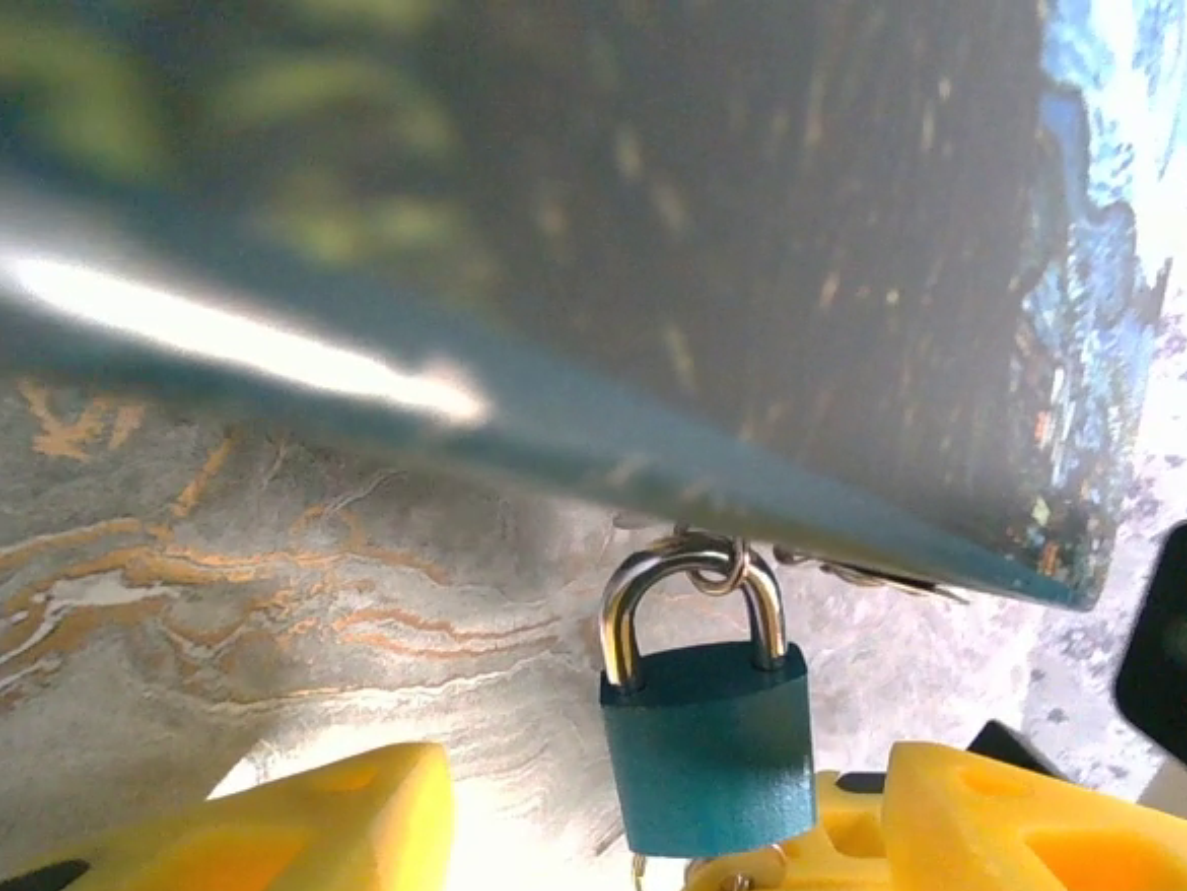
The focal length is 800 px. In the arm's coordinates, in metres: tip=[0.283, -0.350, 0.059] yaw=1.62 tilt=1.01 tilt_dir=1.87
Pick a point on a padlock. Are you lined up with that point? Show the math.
Padlock: at (707, 721)
Going straight down, the gripper lands at: (657, 782)
Gap right in the picture: about 0.000 m
Gap up in the picture: about 0.010 m
Picture right, in the arm's axes = (cos(yaw), sin(yaw)) = (cos(1.62), sin(1.62)) = (-0.049, 0.999)
Picture up, in the arm's axes = (-sin(yaw), cos(yaw)) = (-0.999, -0.049)
Move = gap right * picture right + gap up * picture up = 0.000 * (-0.049, 0.999) + 0.010 * (-0.999, -0.049) = (-0.010, 0.000) m
Target = tip + move = (0.283, -0.350) + (-0.010, 0.000) = (0.273, -0.350) m
Length of the move = sqrt((-0.010)^2 + 0.000^2) = 0.010 m
Lined up (within 0.02 m)? 0.010 < 0.02, so yes
